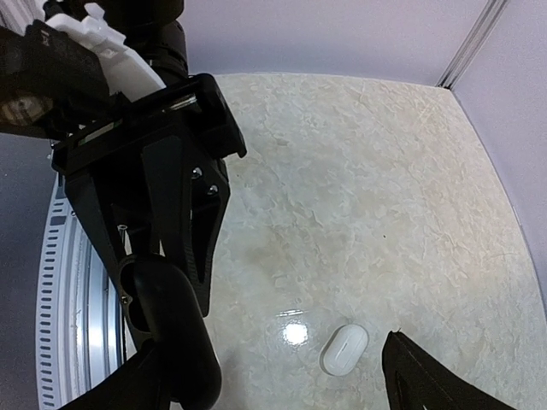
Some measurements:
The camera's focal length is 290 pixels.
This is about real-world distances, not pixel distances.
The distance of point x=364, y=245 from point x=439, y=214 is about 16 cm.
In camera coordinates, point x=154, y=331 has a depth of 9 cm.
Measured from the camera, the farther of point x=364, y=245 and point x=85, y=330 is point x=364, y=245.
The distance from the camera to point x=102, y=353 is 28 cm.
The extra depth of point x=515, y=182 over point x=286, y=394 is 18 cm.
